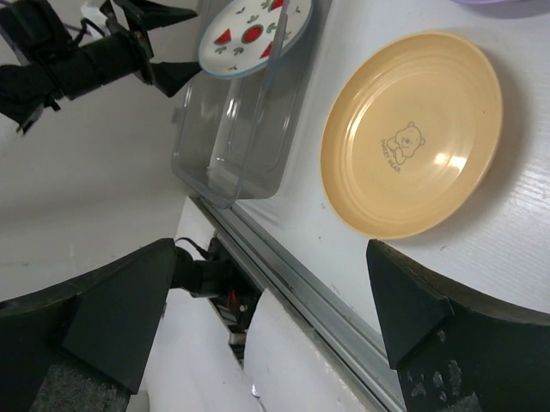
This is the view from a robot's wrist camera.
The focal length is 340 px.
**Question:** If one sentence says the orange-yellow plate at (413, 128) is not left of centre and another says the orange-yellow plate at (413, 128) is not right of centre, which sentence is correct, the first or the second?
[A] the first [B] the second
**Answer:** A

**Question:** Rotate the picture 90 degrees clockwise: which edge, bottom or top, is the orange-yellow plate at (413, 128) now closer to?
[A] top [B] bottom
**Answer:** B

